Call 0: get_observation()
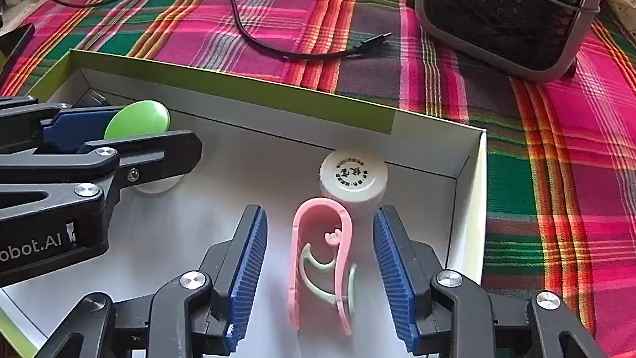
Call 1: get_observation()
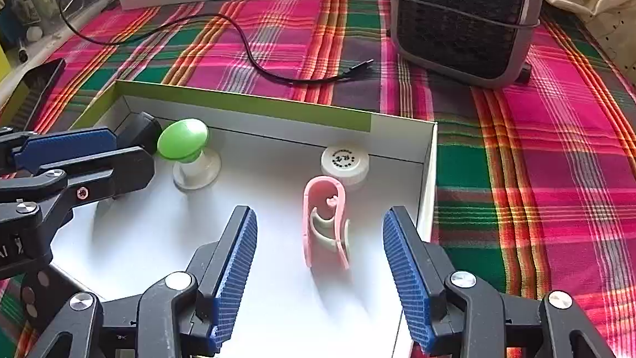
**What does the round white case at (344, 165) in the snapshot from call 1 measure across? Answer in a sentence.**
I'd estimate 2.8 centimetres.

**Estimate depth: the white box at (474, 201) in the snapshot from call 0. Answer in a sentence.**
It's 11.0 centimetres away.

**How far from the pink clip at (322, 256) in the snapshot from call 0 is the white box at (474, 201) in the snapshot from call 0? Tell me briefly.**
roughly 5.8 centimetres

